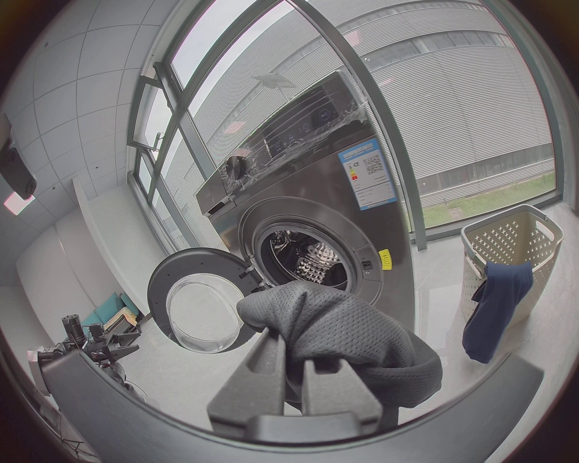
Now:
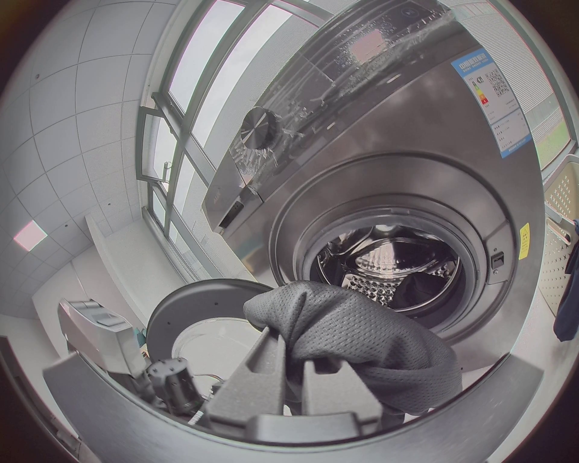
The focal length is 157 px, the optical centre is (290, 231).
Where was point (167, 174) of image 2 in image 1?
[158, 144]
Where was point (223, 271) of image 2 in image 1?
[199, 239]
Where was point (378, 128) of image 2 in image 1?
[292, 185]
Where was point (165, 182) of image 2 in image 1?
[154, 150]
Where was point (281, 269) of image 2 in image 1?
[245, 244]
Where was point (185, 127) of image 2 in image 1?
[182, 102]
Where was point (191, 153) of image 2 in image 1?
[183, 127]
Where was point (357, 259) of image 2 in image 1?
[308, 247]
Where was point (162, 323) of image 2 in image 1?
[163, 275]
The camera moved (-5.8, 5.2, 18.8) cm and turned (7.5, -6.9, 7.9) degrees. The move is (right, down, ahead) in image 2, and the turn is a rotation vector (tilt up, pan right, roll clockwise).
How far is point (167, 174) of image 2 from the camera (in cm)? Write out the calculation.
In image 1: (158, 144)
Lens distortion: too large to triangulate
Depth: about 179.4 cm
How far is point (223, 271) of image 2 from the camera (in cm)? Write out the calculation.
In image 1: (199, 239)
Lens distortion: too large to triangulate
Depth: about 243.3 cm
